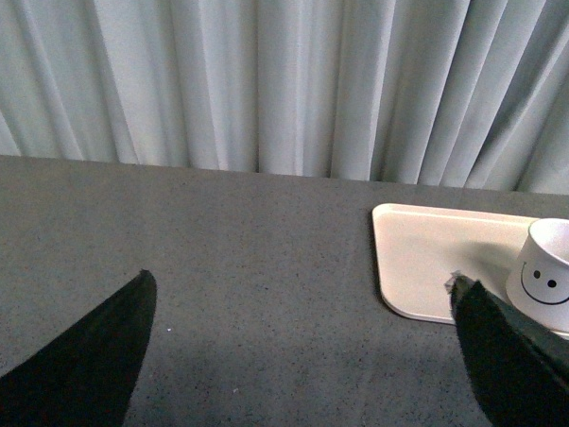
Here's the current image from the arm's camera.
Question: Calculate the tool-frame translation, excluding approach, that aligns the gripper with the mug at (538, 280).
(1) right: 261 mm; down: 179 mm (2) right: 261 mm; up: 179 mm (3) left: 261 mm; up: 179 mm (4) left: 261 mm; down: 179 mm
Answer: 1

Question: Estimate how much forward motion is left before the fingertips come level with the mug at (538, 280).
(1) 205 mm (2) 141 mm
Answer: 1

